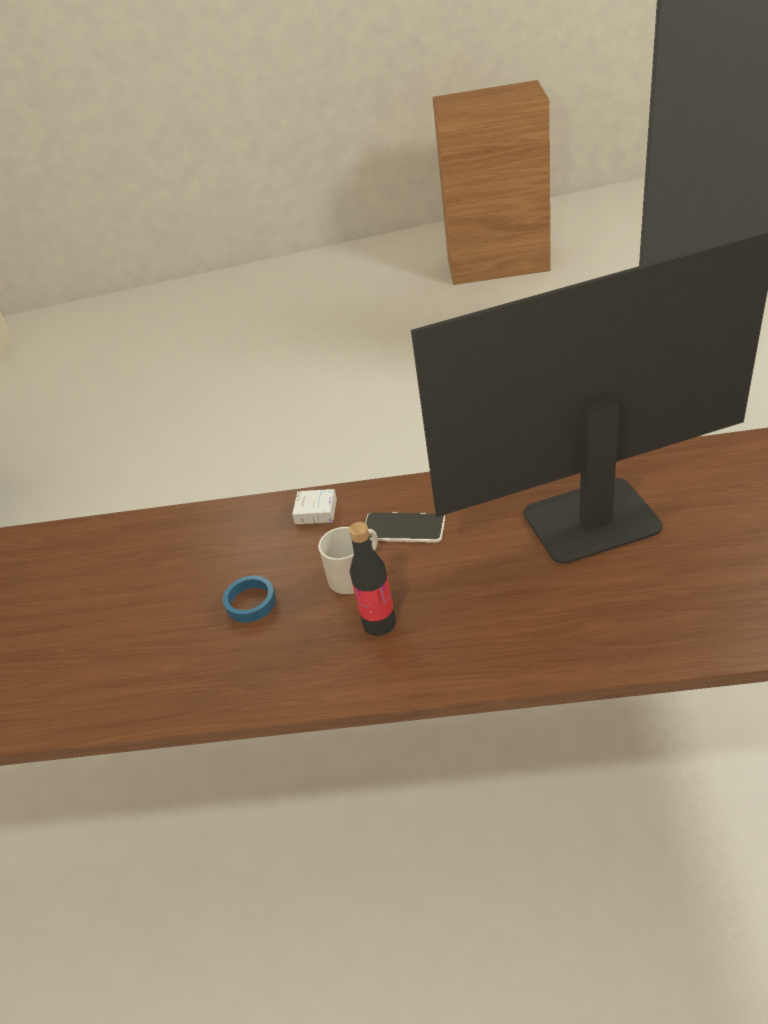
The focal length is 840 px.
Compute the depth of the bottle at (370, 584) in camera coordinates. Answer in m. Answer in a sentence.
The z-distance from the camera to the bottle at (370, 584) is 1.37 m.
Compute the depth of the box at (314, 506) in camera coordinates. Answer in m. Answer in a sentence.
The z-distance from the camera to the box at (314, 506) is 1.69 m.
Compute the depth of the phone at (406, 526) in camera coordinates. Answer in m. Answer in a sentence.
The z-distance from the camera to the phone at (406, 526) is 1.64 m.
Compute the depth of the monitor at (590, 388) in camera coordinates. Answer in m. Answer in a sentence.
The z-distance from the camera to the monitor at (590, 388) is 1.38 m.
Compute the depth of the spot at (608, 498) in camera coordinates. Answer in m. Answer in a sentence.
The z-distance from the camera to the spot at (608, 498) is 1.52 m.
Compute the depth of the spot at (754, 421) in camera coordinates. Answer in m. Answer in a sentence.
The z-distance from the camera to the spot at (754, 421) is 2.69 m.
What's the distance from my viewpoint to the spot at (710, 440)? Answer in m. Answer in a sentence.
The depth of the spot at (710, 440) is 1.71 m.
